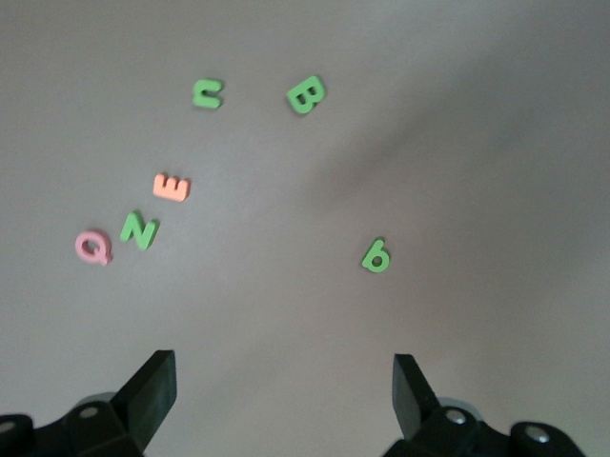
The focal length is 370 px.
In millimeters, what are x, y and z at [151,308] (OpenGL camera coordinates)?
(-171, -83, -401)

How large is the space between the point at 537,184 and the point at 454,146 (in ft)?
0.298

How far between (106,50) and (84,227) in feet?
0.566

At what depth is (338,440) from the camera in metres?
0.442

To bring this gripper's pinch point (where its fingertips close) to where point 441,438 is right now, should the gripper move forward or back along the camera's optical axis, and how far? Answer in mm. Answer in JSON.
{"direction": "back", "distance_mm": 68}

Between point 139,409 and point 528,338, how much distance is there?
0.410 meters

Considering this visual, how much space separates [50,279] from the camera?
395mm

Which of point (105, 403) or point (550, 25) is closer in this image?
point (105, 403)

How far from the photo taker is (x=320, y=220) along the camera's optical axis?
1.213ft

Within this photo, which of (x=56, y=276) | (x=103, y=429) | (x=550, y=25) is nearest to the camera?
(x=103, y=429)

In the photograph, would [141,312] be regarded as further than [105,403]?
Yes

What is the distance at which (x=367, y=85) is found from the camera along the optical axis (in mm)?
335

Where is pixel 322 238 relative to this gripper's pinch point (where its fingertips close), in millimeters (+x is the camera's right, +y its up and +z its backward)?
(25, 56, -210)

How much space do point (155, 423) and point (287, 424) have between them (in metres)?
0.344

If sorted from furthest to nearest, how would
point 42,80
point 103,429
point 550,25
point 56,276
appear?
point 56,276, point 42,80, point 550,25, point 103,429

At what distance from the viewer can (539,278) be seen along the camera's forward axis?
0.380 m

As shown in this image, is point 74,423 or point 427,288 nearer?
point 74,423

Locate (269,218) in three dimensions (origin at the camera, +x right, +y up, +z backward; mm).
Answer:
(-39, 14, -370)

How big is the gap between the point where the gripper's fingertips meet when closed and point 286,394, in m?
0.290

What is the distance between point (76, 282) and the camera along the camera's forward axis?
1.296 ft

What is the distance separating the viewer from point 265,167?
0.357 meters

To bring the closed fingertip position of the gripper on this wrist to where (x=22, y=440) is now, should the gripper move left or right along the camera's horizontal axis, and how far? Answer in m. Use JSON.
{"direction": "left", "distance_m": 0.064}

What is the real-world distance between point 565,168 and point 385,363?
26.8 centimetres

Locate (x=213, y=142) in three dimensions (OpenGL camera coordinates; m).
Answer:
(-0.091, 0.086, -0.352)

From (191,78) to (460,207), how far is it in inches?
11.18

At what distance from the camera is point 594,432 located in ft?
1.406

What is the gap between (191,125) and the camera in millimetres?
349
